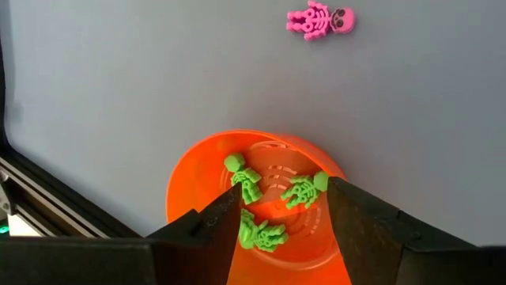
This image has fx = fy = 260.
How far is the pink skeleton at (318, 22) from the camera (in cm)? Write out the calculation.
Actual span ≈ 3.5 cm
Endpoints: (287, 16), (352, 29)
Apparent span = √((352 − 287)² + (29 − 16)²) = 66 px
Distance = focal length × actual span / apparent span = 260 × 3.5 / 66 = 13.8 cm
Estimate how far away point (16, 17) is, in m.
0.26
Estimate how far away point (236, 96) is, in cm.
17.1
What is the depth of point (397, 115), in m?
0.13
